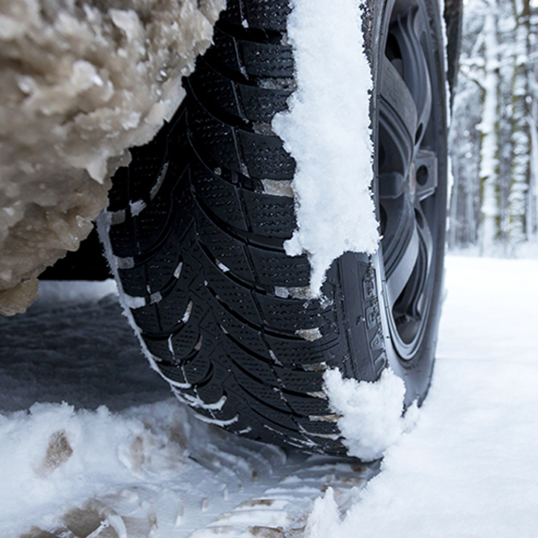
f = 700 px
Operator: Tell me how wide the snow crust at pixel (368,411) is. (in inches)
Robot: 2.9 inches.
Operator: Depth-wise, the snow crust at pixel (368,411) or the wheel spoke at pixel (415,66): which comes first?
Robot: The snow crust.
